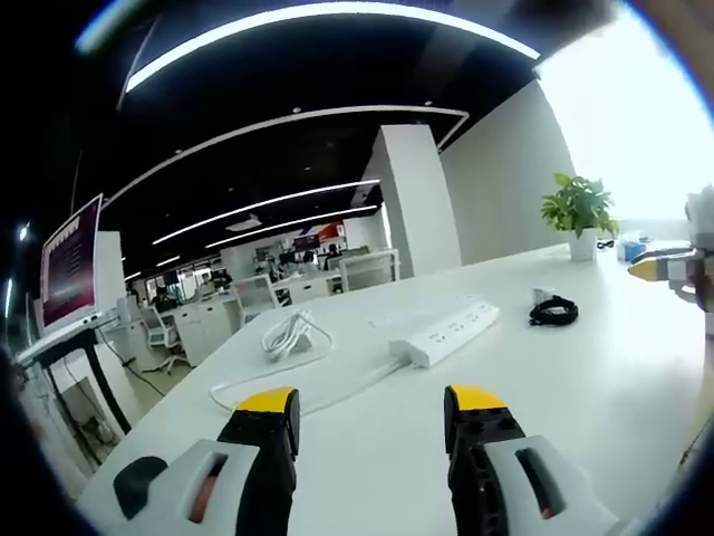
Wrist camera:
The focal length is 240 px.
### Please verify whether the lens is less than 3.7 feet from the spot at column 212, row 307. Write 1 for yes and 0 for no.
0

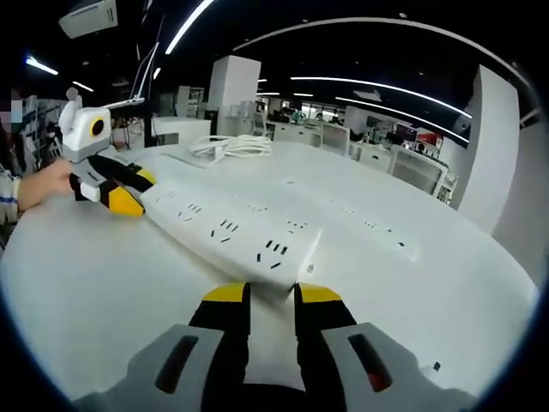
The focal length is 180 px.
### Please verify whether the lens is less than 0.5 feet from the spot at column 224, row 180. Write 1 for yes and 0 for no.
0

